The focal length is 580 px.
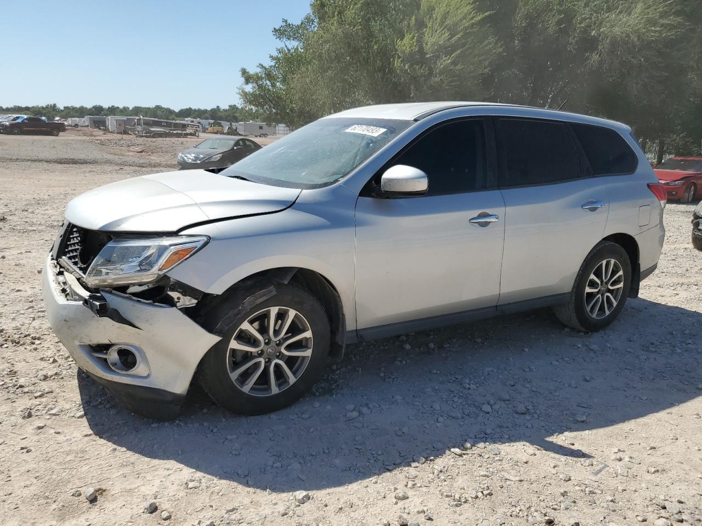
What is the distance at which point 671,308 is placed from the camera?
6066 mm

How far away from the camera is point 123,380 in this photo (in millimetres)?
3154

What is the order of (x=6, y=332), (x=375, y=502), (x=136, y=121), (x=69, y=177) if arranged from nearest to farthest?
(x=375, y=502), (x=6, y=332), (x=69, y=177), (x=136, y=121)

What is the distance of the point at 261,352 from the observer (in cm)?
341

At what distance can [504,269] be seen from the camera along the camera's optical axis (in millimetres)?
4297

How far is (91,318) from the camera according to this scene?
3.12 m

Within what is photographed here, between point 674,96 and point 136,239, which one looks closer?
point 136,239

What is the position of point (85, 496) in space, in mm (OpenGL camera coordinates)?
(-1253, -1103, -2752)

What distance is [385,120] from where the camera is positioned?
421 cm

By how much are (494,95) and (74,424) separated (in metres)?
25.6

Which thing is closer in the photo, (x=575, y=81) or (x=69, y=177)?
(x=69, y=177)

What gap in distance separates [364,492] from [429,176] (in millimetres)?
2119

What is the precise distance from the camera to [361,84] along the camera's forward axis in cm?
2567

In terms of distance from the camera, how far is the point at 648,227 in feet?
17.3

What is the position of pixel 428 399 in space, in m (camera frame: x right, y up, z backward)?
(0.51, -0.91, -3.88)

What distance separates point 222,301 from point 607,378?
9.68 ft

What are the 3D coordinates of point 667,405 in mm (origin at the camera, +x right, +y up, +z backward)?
(2176, -979, -4008)

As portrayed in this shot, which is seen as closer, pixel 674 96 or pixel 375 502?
pixel 375 502

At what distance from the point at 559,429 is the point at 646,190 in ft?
8.88

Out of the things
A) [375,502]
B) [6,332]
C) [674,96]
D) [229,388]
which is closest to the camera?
[375,502]

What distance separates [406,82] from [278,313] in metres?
22.4

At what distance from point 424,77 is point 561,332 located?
66.2 ft

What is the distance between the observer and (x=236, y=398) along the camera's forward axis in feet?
11.0
